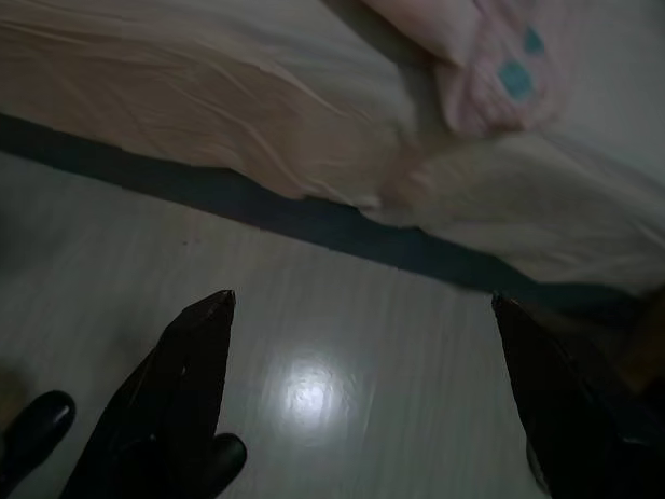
For the log: distance between pixel [83, 81] and pixel [233, 255]? Measure in inches. No need to be exact. Don't use digits.
fourteen inches

Distance of pixel [83, 81] from the lens? Measure in inches. No need to be exact. Don't use digits.
eighteen inches

Under 12 inches from the camera, pixel [294, 116]? Return a boolean.
false

Depth of pixel [355, 251] from the viewer? Measure in inches. No need to be exact. Don't use digits.
thirty inches

Which is farther out, pixel [233, 255] or pixel [410, 190]?
pixel [233, 255]

